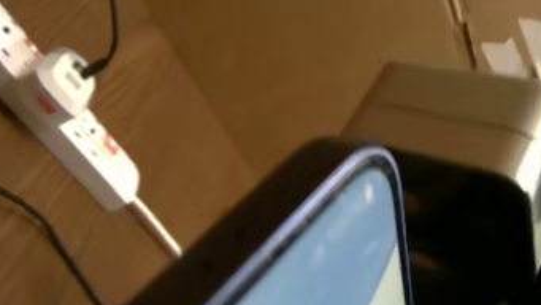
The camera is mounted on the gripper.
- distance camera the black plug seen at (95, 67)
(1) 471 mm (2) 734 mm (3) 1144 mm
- (1) 471 mm
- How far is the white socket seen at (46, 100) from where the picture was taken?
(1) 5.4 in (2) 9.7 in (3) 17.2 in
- (3) 17.2 in
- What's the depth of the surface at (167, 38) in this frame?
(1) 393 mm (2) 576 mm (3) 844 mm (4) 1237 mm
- (3) 844 mm
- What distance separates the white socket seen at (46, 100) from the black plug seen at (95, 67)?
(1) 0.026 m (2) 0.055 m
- (2) 0.055 m
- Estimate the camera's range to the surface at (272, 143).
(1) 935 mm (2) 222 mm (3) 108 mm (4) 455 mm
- (1) 935 mm
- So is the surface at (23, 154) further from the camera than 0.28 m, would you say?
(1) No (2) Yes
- (2) Yes
